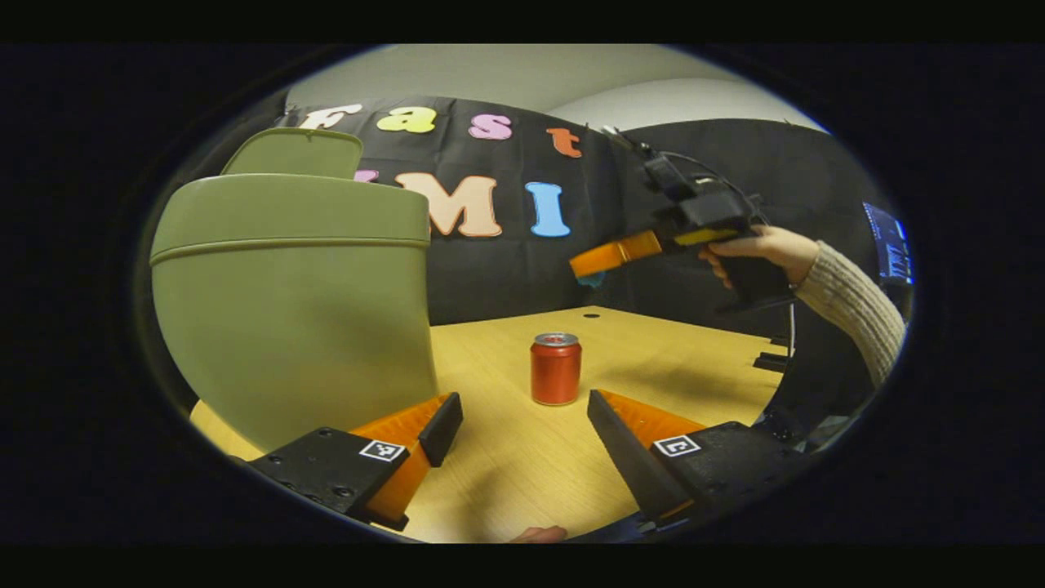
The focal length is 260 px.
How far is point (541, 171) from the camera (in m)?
0.91
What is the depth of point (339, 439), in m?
0.07
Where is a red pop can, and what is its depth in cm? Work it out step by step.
Pixel: (557, 345)
Edges: (531, 369), (580, 369)
Size in pixels = 580 - 531 = 49 px
Actual size ≈ 5.7 cm
Distance = focal length * actual size / size in pixels = 260 * 5.7 / 49 = 30.2 cm
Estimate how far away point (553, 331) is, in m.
0.71
